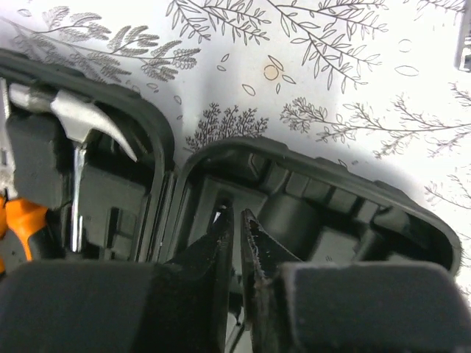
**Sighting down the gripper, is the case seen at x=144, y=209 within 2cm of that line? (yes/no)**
no

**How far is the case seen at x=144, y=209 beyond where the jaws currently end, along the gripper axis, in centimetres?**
0.7cm

